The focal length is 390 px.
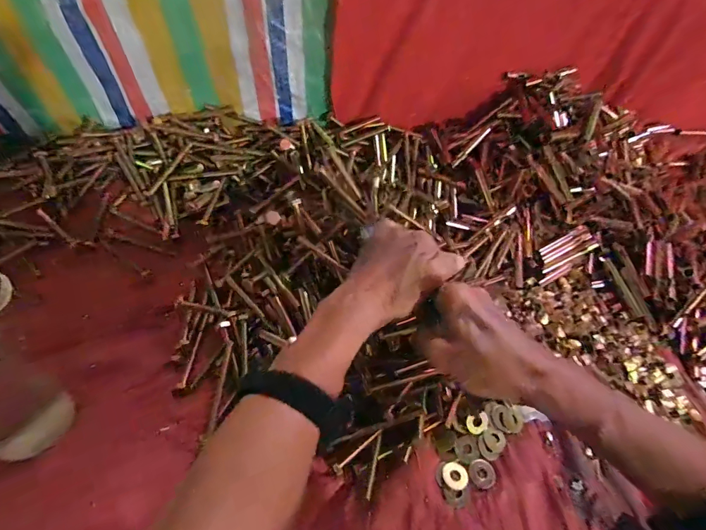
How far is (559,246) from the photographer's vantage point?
543 millimetres

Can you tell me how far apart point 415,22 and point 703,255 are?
1.604ft

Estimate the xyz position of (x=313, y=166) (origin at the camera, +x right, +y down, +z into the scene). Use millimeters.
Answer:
(-63, -156, 627)

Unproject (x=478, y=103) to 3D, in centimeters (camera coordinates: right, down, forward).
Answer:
(19.7, -25.5, 62.2)

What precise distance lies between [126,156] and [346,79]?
1.159 feet

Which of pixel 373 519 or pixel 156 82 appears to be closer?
pixel 373 519

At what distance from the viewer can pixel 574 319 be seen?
1.570 feet

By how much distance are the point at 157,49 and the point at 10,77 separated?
21.9cm

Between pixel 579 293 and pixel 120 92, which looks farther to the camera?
pixel 120 92

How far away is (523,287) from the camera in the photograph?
0.518 metres

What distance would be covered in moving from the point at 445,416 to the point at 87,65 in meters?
0.659

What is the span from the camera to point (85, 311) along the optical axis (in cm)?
44.0

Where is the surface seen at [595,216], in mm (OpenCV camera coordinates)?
(335, -67, 544)

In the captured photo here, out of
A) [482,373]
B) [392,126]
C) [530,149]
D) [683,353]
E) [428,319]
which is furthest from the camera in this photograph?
[392,126]

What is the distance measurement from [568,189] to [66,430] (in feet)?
2.087

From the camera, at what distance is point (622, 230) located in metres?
0.533

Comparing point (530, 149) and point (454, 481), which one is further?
point (530, 149)

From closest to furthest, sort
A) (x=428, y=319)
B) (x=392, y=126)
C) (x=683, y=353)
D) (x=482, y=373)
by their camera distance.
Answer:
(x=482, y=373)
(x=428, y=319)
(x=683, y=353)
(x=392, y=126)

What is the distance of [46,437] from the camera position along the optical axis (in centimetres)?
32.8

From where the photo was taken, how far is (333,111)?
0.630 meters

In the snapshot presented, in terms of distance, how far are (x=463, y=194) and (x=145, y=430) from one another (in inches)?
19.68

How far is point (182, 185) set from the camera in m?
0.576

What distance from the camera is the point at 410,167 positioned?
0.628 metres
